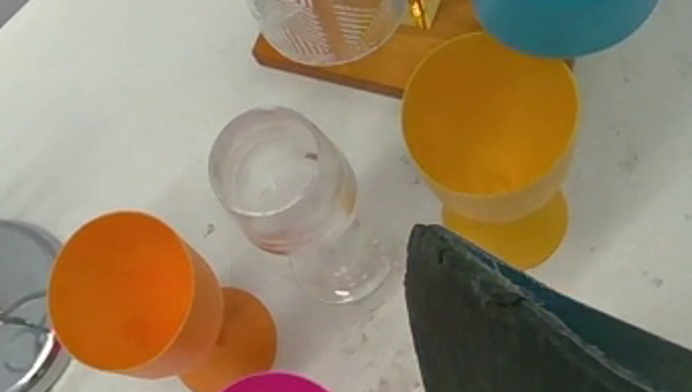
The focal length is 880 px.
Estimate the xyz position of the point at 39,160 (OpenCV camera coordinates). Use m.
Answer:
(-0.243, -0.027, 0.667)

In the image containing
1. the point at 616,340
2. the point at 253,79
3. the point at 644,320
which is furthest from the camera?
the point at 253,79

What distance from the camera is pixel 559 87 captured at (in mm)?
431

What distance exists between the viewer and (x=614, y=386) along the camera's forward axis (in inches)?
3.39

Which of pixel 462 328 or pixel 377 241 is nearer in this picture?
pixel 462 328

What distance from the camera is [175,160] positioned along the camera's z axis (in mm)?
643

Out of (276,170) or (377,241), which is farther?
(377,241)

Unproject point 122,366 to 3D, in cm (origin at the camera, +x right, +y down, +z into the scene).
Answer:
(-11.4, 8.7, 44.0)

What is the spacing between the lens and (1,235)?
0.632 metres

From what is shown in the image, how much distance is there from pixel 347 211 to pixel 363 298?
0.135 meters

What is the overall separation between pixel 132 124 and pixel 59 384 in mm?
202

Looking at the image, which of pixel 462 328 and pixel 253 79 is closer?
pixel 462 328

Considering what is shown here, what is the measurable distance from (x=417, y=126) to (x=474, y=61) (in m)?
0.042

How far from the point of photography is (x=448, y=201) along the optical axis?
450mm

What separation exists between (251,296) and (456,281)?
1.575 ft

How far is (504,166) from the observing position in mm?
429

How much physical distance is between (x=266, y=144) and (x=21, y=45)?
0.376 meters

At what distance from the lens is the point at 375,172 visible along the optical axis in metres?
0.610

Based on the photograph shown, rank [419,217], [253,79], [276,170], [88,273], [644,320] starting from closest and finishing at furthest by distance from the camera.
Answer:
[276,170]
[88,273]
[644,320]
[419,217]
[253,79]

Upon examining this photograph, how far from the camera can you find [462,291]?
125 millimetres

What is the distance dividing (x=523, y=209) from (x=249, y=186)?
132 millimetres

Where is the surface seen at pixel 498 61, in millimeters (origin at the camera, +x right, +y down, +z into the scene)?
(72, -66, 442)

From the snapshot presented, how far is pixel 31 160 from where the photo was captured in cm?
66.8
